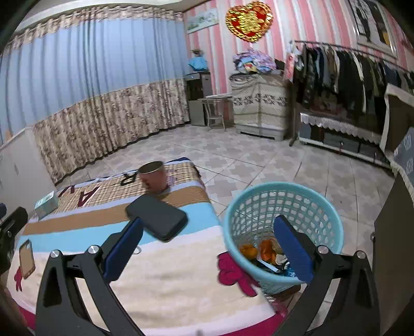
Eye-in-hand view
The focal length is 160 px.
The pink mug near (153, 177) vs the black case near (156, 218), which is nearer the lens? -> The black case.
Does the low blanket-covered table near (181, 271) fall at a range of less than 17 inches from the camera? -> yes
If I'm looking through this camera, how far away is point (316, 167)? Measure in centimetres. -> I'd say 129.9 centimetres.
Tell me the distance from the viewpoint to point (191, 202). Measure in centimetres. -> I'd estimate 37.3 centimetres.
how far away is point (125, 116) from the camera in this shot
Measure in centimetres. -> Looks like 225.8 centimetres.
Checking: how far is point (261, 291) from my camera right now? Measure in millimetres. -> 177 millimetres or so.
